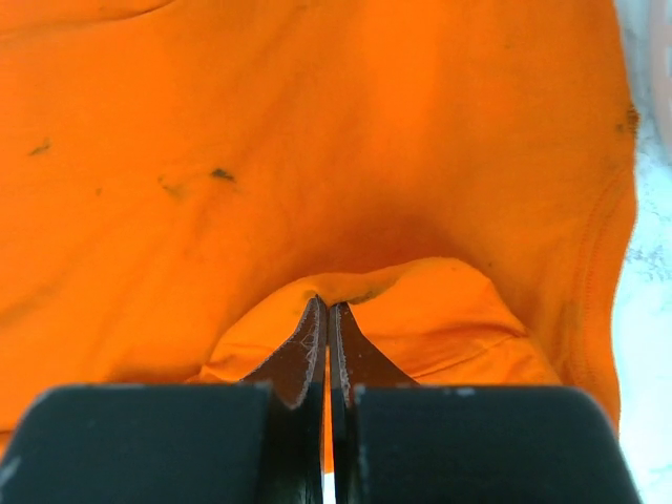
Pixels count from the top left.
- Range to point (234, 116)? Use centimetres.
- Somewhere near 21.8 centimetres.
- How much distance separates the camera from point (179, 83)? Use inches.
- Roughly 8.5 inches.
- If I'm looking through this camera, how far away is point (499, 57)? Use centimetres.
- Roughly 20.4 centimetres from the viewpoint.
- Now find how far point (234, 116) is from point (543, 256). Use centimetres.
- Roughly 18.6 centimetres in a straight line.
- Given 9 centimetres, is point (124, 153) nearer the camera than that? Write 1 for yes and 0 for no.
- 0
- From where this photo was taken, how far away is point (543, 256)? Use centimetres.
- It's about 22.9 centimetres away.
